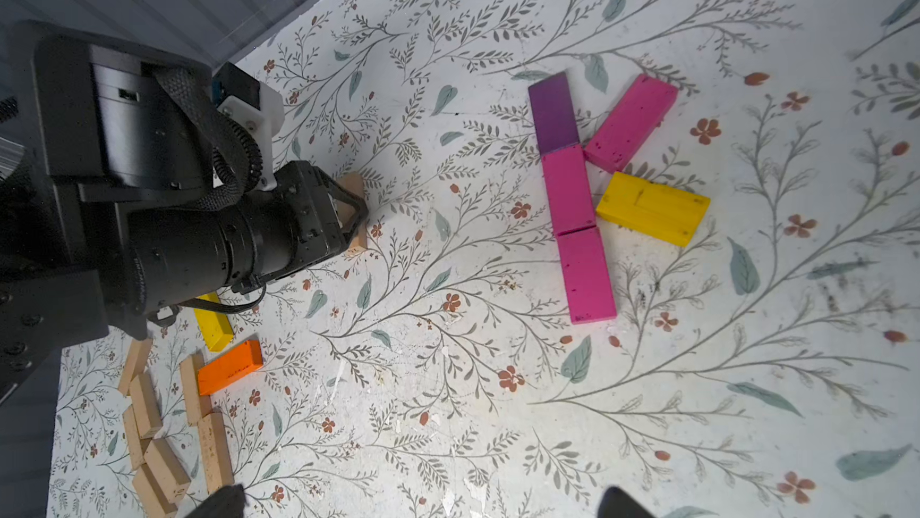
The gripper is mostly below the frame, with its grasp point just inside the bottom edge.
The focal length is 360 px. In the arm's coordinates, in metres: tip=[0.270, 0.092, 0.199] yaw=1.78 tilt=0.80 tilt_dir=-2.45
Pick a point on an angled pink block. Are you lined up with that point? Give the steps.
Angled pink block: at (646, 102)
Going straight down, the gripper lands at: (538, 434)
Error right in the picture ≈ 0.091 m
Error up in the picture ≈ 0.214 m
Picture right, in the arm's axes = (cos(yaw), sin(yaw)) = (cos(1.78), sin(1.78)) = (-0.208, 0.978)
Picture up, in the arm's axes = (-sin(yaw), cos(yaw)) = (-0.978, -0.208)
Move = error right × picture right + error up × picture up = 0.091 × (-0.208, 0.978) + 0.214 × (-0.978, -0.208) = (-0.228, 0.044) m
Goal = tip + move = (0.270, 0.092) + (-0.228, 0.044) = (0.042, 0.136) m
Distance to move = √((-0.228)² + 0.044²) = 0.232 m
Lined up (within 0.02 m)? 0.232 ≥ 0.02, so no
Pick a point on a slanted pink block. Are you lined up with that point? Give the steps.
Slanted pink block: at (572, 209)
Going straight down, the gripper lands at: (538, 434)
Error right in the picture ≈ 0.037 m
Error up in the picture ≈ 0.151 m
Picture right, in the arm's axes = (cos(yaw), sin(yaw)) = (cos(1.78), sin(1.78)) = (-0.208, 0.978)
Picture up, in the arm's axes = (-sin(yaw), cos(yaw)) = (-0.978, -0.208)
Move = error right × picture right + error up × picture up = 0.037 × (-0.208, 0.978) + 0.151 × (-0.978, -0.208) = (-0.155, 0.005) m
Goal = tip + move = (0.270, 0.092) + (-0.155, 0.005) = (0.115, 0.097) m
Distance to move = √((-0.155)² + 0.005²) = 0.155 m
Lined up (within 0.02 m)? 0.155 ≥ 0.02, so no
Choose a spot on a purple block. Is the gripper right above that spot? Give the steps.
Purple block: at (551, 91)
Going straight down, the gripper lands at: (538, 434)
Error right in the picture ≈ 0.030 m
Error up in the picture ≈ 0.245 m
Picture right, in the arm's axes = (cos(yaw), sin(yaw)) = (cos(1.78), sin(1.78)) = (-0.208, 0.978)
Picture up, in the arm's axes = (-sin(yaw), cos(yaw)) = (-0.978, -0.208)
Move = error right × picture right + error up × picture up = 0.030 × (-0.208, 0.978) + 0.245 × (-0.978, -0.208) = (-0.246, -0.022) m
Goal = tip + move = (0.270, 0.092) + (-0.246, -0.022) = (0.024, 0.070) m
Distance to move = √((-0.246)² + (-0.022)²) = 0.247 m
Lined up (within 0.02 m)? 0.247 ≥ 0.02, so no
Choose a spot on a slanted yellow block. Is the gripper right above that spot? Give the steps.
Slanted yellow block: at (660, 211)
Going straight down, the gripper lands at: (538, 434)
Error right in the picture ≈ 0.091 m
Error up in the picture ≈ 0.138 m
Picture right, in the arm's axes = (cos(yaw), sin(yaw)) = (cos(1.78), sin(1.78)) = (-0.208, 0.978)
Picture up, in the arm's axes = (-sin(yaw), cos(yaw)) = (-0.978, -0.208)
Move = error right × picture right + error up × picture up = 0.091 × (-0.208, 0.978) + 0.138 × (-0.978, -0.208) = (-0.154, 0.060) m
Goal = tip + move = (0.270, 0.092) + (-0.154, 0.060) = (0.116, 0.152) m
Distance to move = √((-0.154)² + 0.060²) = 0.165 m
Lined up (within 0.02 m)? 0.165 ≥ 0.02, so no
